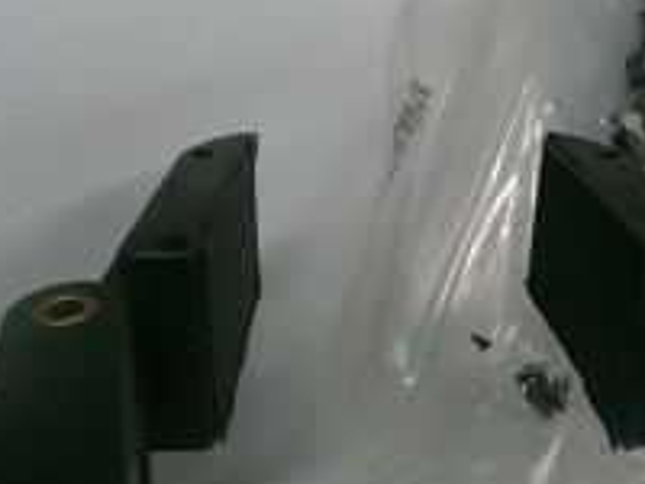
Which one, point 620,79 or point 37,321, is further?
point 620,79

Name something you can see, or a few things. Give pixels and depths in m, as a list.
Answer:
- bag (507,159): 0.127 m

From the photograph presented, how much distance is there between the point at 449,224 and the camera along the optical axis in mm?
117

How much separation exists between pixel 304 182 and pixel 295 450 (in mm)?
47

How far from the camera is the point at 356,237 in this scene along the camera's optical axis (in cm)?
12.5

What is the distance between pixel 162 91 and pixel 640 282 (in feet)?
0.288

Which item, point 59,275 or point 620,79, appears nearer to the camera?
point 59,275

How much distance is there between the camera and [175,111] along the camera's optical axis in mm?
126

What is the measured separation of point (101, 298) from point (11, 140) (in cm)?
5.4

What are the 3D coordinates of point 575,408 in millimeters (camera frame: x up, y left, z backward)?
(-26, -39, -107)

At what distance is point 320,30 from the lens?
14.4 cm

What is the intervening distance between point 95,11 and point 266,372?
74 mm

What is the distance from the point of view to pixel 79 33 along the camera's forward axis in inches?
5.03

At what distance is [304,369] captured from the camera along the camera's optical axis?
11.2 centimetres

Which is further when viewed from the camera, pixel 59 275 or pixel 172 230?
pixel 59 275

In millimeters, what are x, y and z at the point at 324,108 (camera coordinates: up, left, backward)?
(26, 0, -136)

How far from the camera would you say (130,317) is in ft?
0.244

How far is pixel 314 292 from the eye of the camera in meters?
0.118
